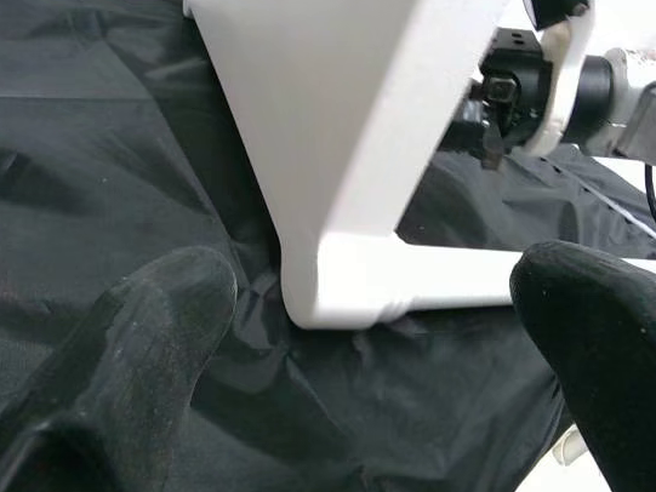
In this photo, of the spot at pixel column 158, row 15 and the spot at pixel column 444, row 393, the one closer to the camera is the spot at pixel column 444, row 393.
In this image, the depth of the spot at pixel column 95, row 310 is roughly 7.1 cm.
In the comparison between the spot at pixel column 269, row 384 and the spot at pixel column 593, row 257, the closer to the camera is the spot at pixel column 593, row 257.
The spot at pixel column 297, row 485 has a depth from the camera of 19.6 cm.
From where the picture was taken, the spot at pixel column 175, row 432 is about 7.9 cm away.
